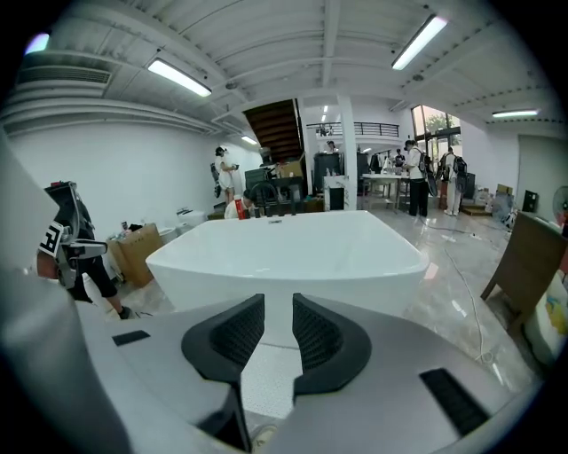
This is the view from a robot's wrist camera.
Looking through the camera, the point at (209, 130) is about 9 feet away.
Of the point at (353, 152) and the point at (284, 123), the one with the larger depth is the point at (284, 123).
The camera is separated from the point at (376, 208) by 9 feet.
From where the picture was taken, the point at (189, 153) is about 9 feet away.
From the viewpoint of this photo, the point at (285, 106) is 9 feet away.
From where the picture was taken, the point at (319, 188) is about 9 feet away.
